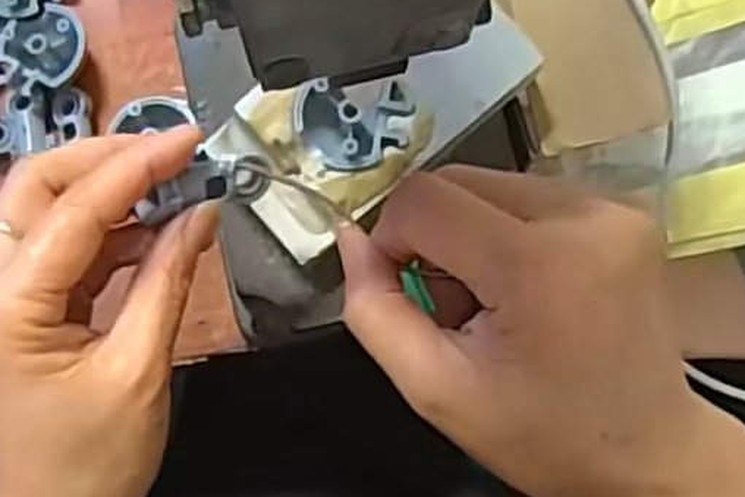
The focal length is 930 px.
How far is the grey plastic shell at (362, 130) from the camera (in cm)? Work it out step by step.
Opposite edges: (294, 122), (415, 122)
Physical size ≈ 4.2 cm
Size in the image = 415 - 294 = 121 px
Distance from the camera = focal length × physical size / size in the image = 930 × 4.2 / 121 = 32.3 cm
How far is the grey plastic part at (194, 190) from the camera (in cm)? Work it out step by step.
Opposite edges: (136, 206), (272, 169)
Physical size ≈ 4.4 cm
Size in the image = √((272 - 136)² + (206 - 169)²) = 141 px
Distance from the camera = focal length × physical size / size in the image = 930 × 4.4 / 141 = 29.0 cm
